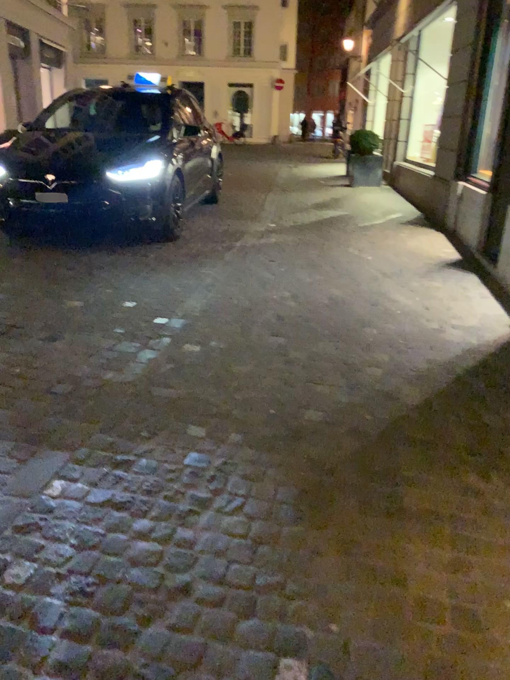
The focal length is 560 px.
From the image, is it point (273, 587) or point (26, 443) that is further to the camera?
point (26, 443)

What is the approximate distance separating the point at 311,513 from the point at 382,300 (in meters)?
2.71

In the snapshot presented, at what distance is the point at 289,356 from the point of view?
135 inches

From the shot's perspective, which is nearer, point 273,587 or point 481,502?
point 273,587

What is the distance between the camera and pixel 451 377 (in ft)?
10.4

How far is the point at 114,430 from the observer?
256 centimetres

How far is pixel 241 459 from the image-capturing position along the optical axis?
2.39 meters

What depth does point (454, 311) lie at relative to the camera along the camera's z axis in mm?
4281

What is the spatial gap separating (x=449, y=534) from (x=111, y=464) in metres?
1.32

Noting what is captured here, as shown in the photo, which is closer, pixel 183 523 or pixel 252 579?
pixel 252 579

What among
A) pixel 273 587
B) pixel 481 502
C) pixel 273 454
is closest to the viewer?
pixel 273 587

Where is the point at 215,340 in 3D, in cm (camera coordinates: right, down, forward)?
(-25, 5, 361)

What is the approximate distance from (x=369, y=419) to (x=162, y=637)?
1489mm

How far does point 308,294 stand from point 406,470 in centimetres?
243

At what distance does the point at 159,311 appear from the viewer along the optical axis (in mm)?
4066

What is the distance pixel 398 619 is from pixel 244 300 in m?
3.01

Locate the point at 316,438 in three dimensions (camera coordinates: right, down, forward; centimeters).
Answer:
(28, 48, 257)

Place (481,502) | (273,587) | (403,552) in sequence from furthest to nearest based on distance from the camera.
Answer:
(481,502), (403,552), (273,587)

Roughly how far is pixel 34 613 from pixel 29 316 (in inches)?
102

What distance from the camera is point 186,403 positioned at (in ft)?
9.24

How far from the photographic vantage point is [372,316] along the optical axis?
13.6 feet

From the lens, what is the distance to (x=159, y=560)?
183 centimetres

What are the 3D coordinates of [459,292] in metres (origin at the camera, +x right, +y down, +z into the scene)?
(1.73, -0.34, 4.73)
